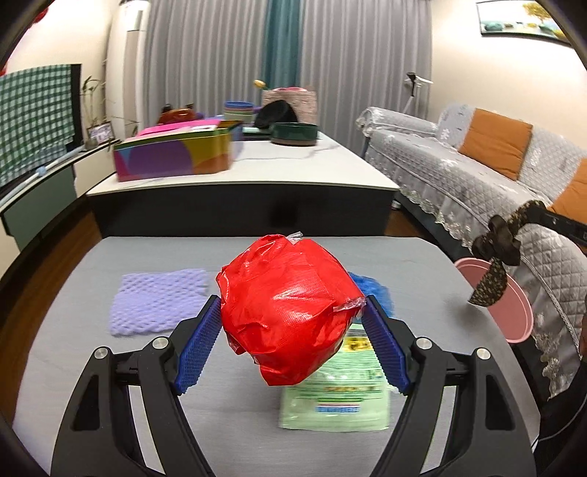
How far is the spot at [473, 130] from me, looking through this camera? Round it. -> 1.02 m
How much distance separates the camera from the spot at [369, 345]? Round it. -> 0.21 m
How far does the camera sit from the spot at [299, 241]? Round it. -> 0.13 m
